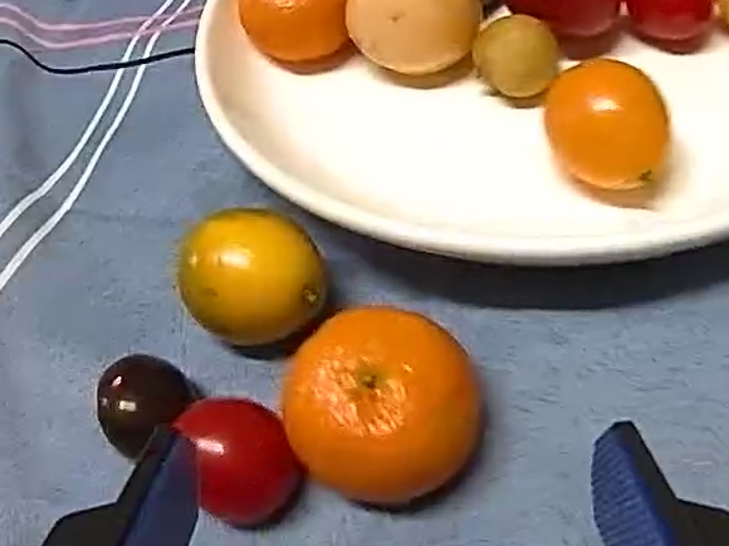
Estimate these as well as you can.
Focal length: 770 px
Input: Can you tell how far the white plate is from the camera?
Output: The depth is 9.6 in.
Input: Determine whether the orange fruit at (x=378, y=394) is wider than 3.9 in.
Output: No.
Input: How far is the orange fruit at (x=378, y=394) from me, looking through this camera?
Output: Estimated at 6.4 in.
